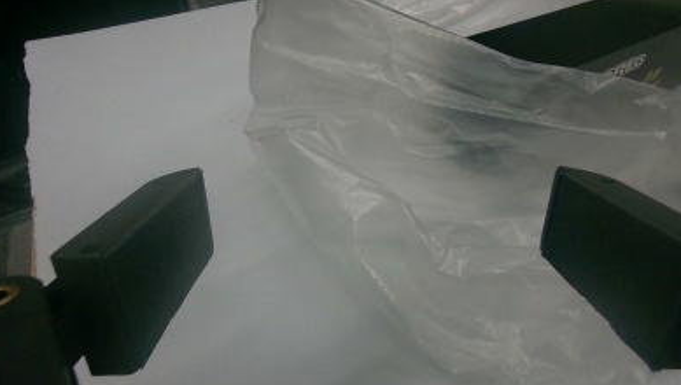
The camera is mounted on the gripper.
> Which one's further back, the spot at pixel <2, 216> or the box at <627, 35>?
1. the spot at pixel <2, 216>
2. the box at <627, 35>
1. the spot at pixel <2, 216>
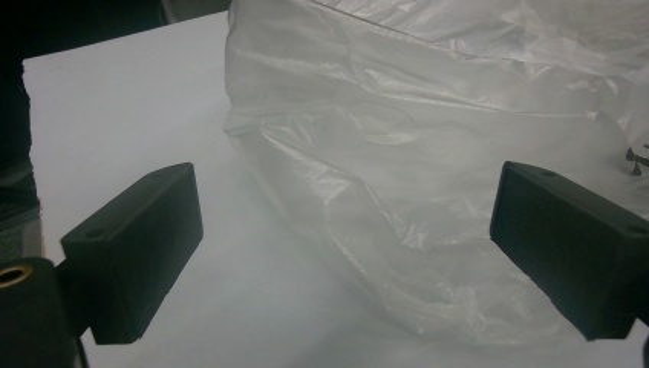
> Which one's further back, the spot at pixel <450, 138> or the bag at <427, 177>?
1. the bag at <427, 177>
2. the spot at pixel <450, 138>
1. the bag at <427, 177>
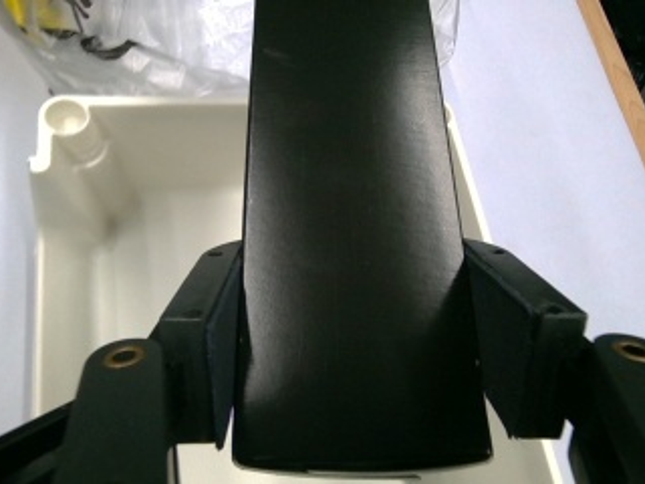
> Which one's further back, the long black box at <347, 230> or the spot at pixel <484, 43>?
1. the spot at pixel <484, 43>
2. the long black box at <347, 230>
1. the spot at pixel <484, 43>
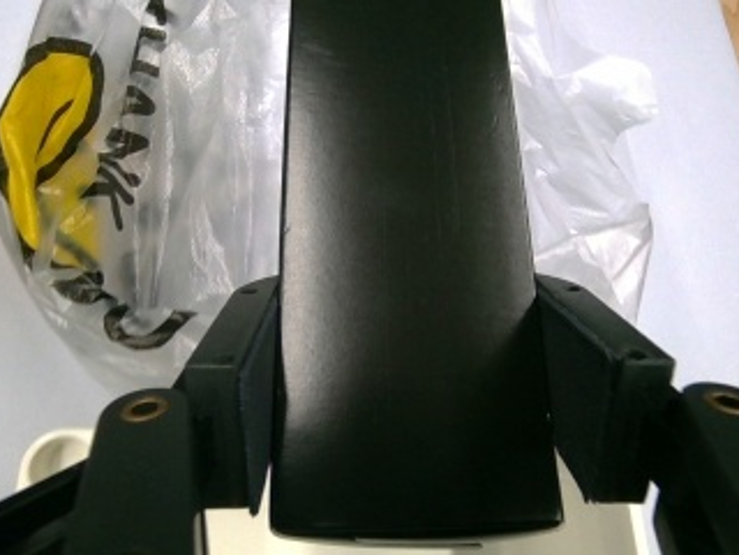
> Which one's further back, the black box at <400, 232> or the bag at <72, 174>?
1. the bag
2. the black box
1. the bag
